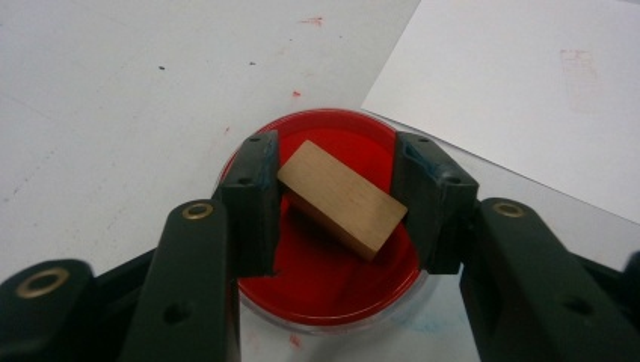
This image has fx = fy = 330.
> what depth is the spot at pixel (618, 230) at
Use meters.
0.116 m.
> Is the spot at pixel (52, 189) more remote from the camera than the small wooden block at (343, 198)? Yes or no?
Yes.
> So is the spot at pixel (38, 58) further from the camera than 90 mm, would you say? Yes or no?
Yes.
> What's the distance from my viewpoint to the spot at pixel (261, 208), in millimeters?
74 mm.
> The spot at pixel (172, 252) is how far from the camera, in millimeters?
61 mm.
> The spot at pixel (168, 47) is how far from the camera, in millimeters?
159 mm.
